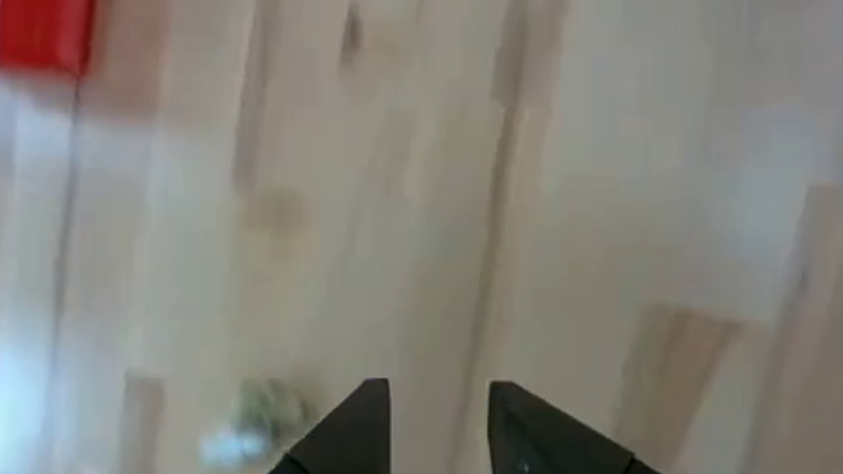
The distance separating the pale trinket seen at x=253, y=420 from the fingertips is 16.5 cm.
